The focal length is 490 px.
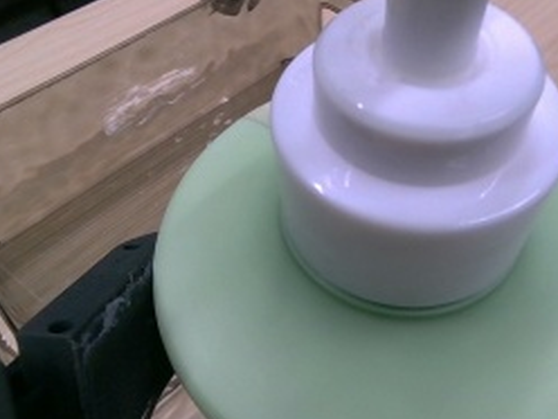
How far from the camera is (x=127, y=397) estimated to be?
0.075 meters

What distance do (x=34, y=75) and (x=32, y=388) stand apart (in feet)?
1.321

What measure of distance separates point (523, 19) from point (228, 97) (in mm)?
262

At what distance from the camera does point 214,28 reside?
0.328 m

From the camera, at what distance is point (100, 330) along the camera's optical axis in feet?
0.232

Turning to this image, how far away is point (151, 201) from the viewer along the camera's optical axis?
322 mm

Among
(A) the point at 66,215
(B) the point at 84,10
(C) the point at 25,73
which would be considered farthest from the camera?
(B) the point at 84,10

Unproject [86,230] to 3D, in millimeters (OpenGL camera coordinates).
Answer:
(-117, -14, -314)

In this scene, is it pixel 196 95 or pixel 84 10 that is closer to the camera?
pixel 196 95

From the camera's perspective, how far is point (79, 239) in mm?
311

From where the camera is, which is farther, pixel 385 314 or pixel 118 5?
pixel 118 5

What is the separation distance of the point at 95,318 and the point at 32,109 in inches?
9.66

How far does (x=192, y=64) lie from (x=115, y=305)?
0.927 ft

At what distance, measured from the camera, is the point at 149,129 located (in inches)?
13.48

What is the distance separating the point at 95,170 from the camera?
0.332 m

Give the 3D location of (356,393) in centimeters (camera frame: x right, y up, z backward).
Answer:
(1.1, -2.5, -6.4)

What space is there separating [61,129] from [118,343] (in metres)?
0.256

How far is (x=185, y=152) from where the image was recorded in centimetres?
34.3

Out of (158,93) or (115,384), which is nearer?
(115,384)

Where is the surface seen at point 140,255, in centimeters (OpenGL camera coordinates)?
(-2.4, -0.8, -8.7)

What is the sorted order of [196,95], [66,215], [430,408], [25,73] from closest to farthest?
1. [430,408]
2. [66,215]
3. [196,95]
4. [25,73]

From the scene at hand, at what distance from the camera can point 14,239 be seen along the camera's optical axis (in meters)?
0.315

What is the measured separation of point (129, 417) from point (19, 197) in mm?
268
